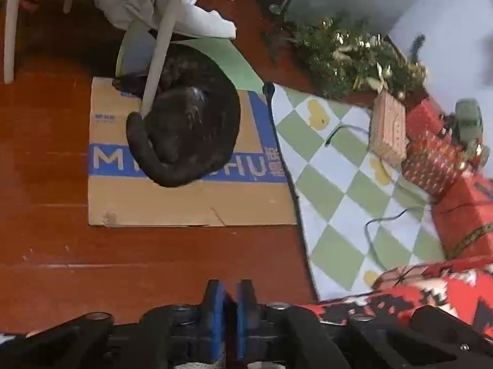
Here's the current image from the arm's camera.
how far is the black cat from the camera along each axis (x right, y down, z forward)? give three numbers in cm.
(-9.1, -12.8, 73.9)
